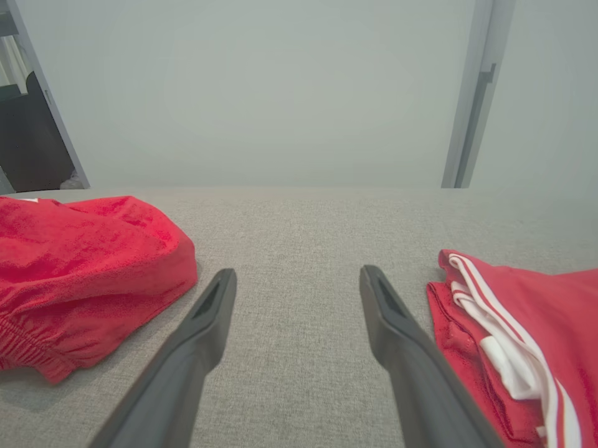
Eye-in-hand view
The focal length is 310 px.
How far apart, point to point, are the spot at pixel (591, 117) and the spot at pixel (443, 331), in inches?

28.4 in

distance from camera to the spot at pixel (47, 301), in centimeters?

16.2 cm

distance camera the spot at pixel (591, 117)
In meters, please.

0.632 m

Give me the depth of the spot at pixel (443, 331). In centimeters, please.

20.2 cm

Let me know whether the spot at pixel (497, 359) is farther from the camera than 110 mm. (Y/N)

Y

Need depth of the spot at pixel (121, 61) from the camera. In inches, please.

27.2 in

